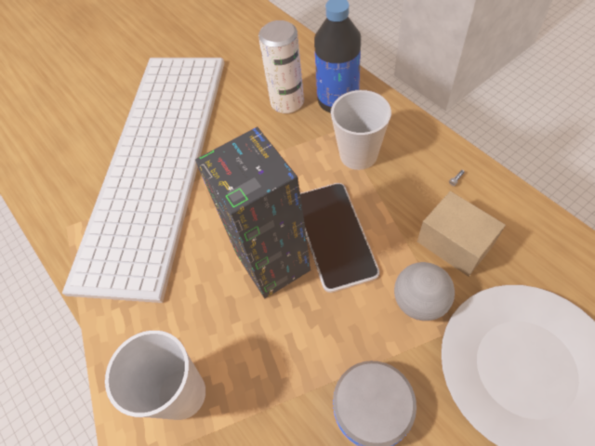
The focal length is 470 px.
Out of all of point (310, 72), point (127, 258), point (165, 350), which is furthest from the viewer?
point (310, 72)

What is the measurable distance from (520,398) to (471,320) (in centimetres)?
9.2

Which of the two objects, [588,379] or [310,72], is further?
[310,72]

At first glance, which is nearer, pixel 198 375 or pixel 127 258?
pixel 198 375

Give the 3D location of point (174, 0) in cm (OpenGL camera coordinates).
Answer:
(-23.9, 43.1, -91.0)

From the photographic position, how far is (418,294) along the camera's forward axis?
1.663ft

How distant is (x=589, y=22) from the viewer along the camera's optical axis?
6.110 ft

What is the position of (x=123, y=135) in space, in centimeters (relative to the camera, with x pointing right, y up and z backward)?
(-26.9, 13.5, -72.3)

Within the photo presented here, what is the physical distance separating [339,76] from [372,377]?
0.407 m

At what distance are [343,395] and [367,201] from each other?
26.6 cm

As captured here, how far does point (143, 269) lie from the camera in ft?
1.965

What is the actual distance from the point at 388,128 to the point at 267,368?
0.390 metres

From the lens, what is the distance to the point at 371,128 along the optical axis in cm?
66.6

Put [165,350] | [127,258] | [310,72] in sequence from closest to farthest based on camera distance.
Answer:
[165,350] < [127,258] < [310,72]

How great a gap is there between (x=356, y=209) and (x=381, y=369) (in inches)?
8.83

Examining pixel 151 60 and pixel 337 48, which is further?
pixel 151 60

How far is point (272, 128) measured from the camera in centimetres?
72.4

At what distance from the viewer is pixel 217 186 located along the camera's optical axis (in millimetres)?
423

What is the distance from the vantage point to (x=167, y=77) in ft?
2.560

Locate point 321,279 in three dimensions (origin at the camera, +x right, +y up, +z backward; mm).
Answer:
(29, -70, -583)

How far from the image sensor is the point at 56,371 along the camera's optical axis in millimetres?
1328

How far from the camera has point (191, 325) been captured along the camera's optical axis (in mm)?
574

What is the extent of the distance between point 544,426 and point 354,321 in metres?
0.221
